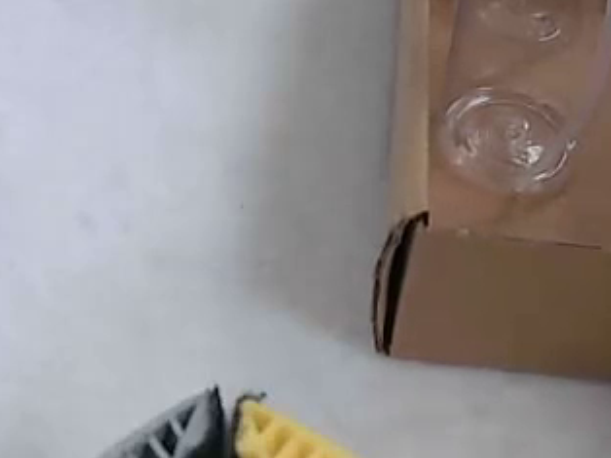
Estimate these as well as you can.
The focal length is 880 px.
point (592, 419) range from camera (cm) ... 19.7
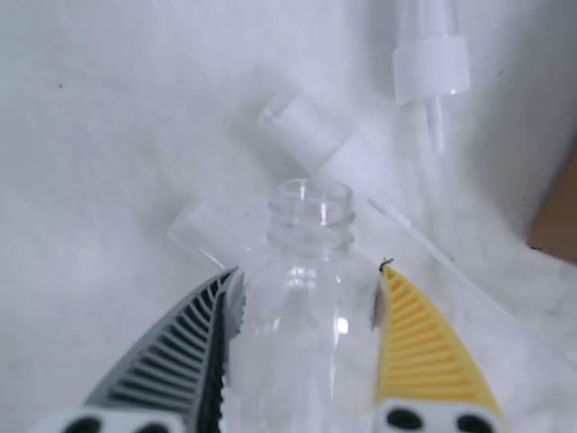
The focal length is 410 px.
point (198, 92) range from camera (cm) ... 13.7
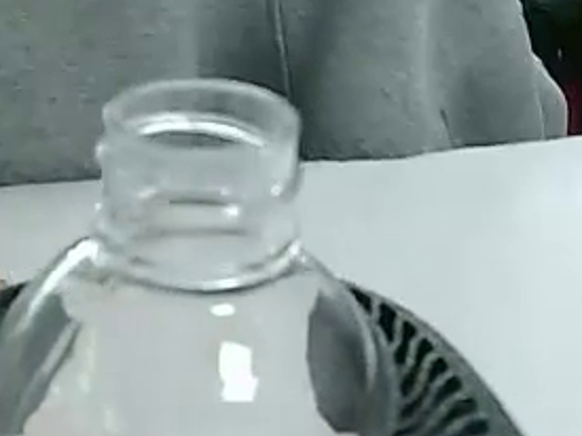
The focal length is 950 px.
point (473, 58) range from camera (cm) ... 49.0
